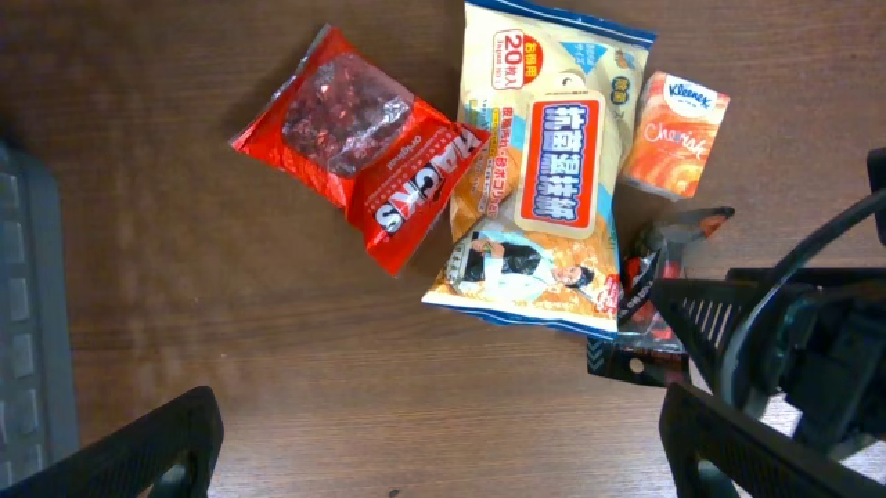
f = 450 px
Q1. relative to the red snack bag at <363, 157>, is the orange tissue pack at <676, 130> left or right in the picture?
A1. right

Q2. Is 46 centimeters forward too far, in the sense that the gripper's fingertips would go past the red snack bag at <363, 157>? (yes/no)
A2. Yes

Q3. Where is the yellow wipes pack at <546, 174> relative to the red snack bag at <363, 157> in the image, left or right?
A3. right

